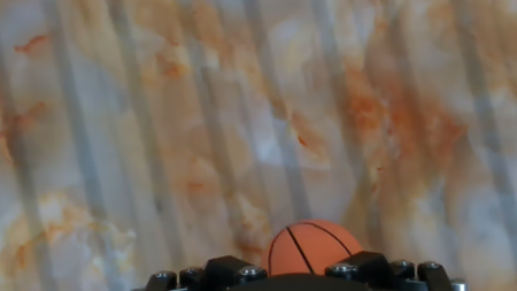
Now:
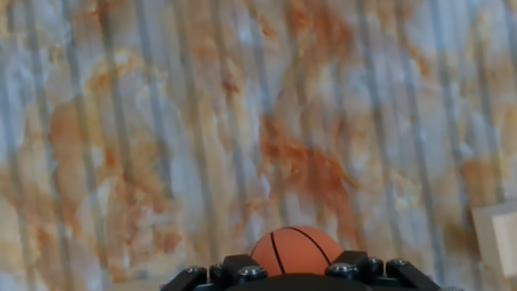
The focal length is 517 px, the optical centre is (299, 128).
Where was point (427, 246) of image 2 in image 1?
out of view
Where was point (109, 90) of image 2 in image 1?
[36, 270]
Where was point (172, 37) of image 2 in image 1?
[139, 165]
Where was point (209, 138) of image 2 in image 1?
out of view
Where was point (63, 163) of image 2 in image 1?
out of view
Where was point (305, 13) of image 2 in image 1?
[373, 100]
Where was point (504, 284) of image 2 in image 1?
out of view
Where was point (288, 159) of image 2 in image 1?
out of view
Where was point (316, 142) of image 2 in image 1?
out of view
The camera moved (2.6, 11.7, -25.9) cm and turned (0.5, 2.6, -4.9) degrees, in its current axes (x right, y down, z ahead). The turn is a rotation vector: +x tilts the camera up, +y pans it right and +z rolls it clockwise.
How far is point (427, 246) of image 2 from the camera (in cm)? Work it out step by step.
Match in image 1: out of view, so can't triangulate
Depth ≈ 57.6 cm
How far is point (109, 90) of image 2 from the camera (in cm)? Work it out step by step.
Match in image 1: (36, 270)
Lens distortion: small
Without the rotation = (36, 270) rotated by (-0.5, -2.6, 4.9) degrees = (-7, 254)
Shift in y = 254 - 90 = 164 px
Pixels from centre = 254 - 128 = 126 px
Depth = (focal length · move down - pixels from centre · move ahead) / shift = (517 · 11.7 - 126 · (-25.9)) / 164 = (6048.9 - (-3263.4)) / 164 = 9312.3 / 164 = 56.8 cm
